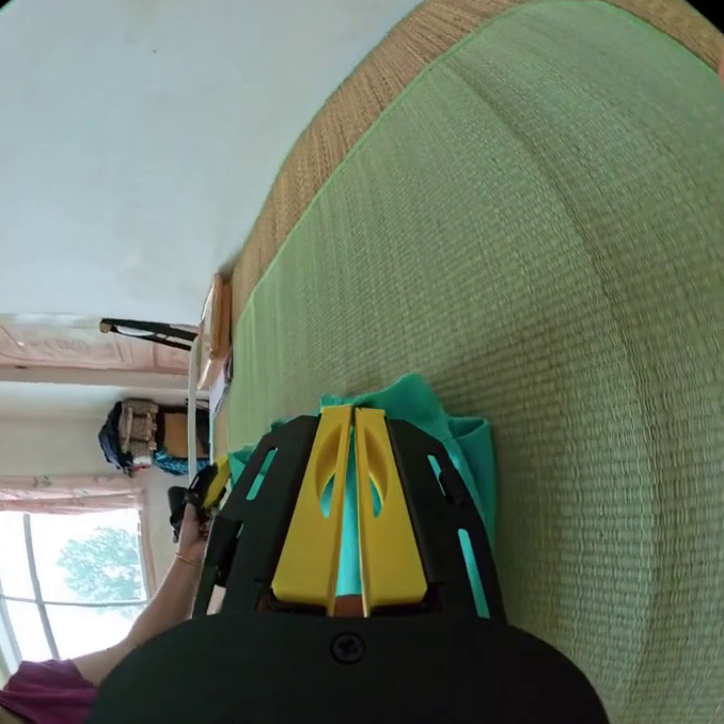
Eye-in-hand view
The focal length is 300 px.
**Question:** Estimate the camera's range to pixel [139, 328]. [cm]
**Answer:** 147.2 centimetres.

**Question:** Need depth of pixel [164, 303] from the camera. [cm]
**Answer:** The camera is 137.8 centimetres from pixel [164, 303].

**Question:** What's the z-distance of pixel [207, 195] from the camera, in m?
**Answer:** About 0.879 metres from the camera.

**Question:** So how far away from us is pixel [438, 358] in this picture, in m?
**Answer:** Depth: 0.301 metres.

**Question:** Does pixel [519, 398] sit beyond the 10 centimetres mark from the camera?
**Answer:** Yes

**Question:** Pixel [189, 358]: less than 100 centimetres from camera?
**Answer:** No

